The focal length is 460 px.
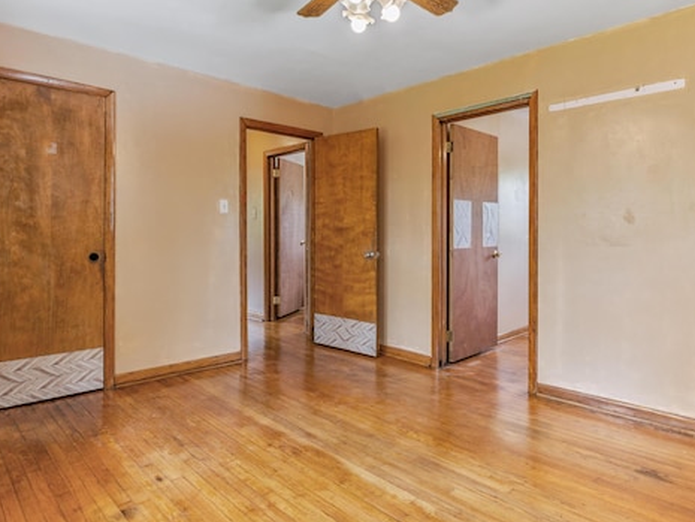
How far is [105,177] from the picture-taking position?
331cm

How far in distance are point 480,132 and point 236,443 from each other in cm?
328

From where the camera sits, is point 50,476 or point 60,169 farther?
point 60,169

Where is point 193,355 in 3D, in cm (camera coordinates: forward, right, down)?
(376, -123, 75)

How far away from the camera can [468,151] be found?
13.3 feet

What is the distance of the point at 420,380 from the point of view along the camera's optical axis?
139 inches

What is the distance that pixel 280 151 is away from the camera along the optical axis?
561cm

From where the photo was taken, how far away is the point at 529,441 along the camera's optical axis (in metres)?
2.46

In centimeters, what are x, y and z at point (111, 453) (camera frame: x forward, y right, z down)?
(237, -118, 96)

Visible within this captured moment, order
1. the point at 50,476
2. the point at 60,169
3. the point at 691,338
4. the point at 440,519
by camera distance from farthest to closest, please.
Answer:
the point at 60,169, the point at 691,338, the point at 50,476, the point at 440,519

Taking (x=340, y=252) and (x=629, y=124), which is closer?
(x=629, y=124)

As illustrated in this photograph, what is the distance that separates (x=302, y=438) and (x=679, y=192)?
8.26 feet

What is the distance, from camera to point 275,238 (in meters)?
5.79

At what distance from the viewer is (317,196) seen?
181 inches

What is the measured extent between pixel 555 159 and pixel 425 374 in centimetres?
187

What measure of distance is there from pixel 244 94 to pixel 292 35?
119 cm

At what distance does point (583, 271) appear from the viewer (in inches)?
117

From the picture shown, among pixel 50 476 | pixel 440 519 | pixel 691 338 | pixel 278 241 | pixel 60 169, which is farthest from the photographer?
pixel 278 241

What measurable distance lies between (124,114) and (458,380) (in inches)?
124

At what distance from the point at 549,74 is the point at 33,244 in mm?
3604

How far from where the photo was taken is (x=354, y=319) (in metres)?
4.30

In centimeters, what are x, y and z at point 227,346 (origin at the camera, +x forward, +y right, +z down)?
(395, -100, 71)
